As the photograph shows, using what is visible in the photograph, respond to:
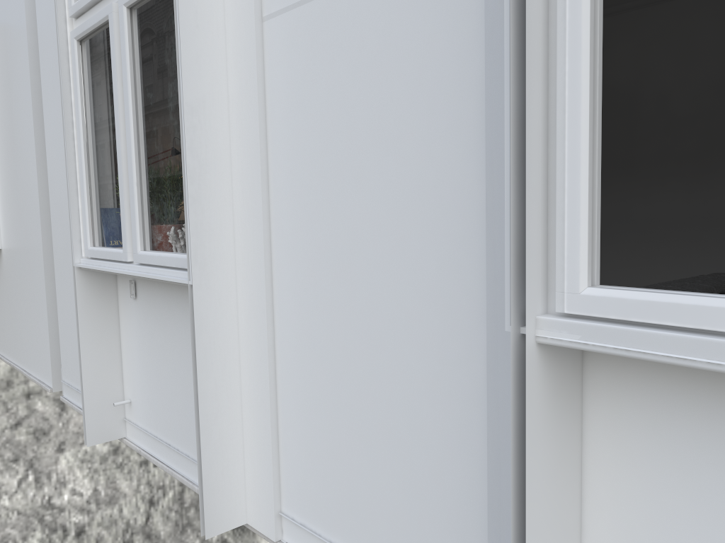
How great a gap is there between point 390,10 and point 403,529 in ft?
3.97

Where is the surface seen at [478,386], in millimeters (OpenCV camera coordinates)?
(241, 243, 1301)

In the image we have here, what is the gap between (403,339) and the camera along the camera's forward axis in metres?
1.45

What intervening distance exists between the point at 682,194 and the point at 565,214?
5.17 metres

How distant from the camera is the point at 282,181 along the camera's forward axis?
5.80 feet

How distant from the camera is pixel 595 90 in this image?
95 centimetres

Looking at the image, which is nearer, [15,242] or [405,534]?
[405,534]

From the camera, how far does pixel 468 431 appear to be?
52.4 inches

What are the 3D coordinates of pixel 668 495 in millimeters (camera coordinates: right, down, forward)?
(499, 371, 1025)

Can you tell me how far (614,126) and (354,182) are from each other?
507 cm

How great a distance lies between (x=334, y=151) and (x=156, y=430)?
158 centimetres

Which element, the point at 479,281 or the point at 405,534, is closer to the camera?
the point at 479,281

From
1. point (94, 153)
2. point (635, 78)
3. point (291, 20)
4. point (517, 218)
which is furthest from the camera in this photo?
point (635, 78)

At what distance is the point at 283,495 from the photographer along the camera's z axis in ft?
6.22

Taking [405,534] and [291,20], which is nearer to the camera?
[405,534]

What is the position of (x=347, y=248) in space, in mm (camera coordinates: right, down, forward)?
(-36, -52, 1578)

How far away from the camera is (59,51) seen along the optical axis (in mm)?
2579

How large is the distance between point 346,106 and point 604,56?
5.19 metres

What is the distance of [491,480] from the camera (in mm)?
1259

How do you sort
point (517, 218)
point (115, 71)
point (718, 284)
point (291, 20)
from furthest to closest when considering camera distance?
point (718, 284) → point (115, 71) → point (291, 20) → point (517, 218)

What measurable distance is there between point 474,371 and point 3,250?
403cm

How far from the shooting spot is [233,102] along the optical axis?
1.87m

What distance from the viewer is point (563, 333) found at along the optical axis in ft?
3.20
